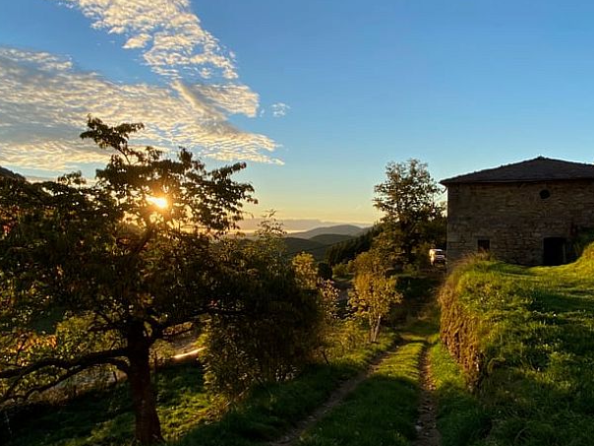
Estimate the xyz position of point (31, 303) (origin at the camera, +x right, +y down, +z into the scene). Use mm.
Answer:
(-7231, 2201, 11404)

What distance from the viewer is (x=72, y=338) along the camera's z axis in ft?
44.7

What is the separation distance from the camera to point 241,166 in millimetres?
13726

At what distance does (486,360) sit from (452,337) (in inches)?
306

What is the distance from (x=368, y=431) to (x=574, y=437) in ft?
14.8

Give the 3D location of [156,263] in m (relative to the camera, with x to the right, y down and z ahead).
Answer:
(-4.02, 1.16, 12.14)

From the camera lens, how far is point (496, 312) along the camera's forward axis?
11.6 m

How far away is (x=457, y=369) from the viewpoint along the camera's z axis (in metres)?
14.6

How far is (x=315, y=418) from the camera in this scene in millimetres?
11032

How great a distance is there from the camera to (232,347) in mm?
15199

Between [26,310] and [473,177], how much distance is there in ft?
87.2

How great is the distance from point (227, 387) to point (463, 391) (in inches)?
309

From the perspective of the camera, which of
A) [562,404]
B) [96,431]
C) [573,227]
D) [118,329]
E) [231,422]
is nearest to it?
[562,404]

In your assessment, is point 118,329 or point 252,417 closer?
point 252,417

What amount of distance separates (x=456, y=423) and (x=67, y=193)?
10993mm

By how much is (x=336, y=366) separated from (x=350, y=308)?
56.0ft

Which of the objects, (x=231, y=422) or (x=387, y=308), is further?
(x=387, y=308)

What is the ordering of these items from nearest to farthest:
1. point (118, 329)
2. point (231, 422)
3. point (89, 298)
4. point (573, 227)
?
1. point (231, 422)
2. point (89, 298)
3. point (118, 329)
4. point (573, 227)

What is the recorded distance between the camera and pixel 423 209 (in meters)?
56.4

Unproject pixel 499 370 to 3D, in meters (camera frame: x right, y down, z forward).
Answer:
(4.05, 2.97, 8.81)

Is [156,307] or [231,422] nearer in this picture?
[231,422]

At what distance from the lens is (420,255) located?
2077 inches

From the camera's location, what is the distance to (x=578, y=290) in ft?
43.3
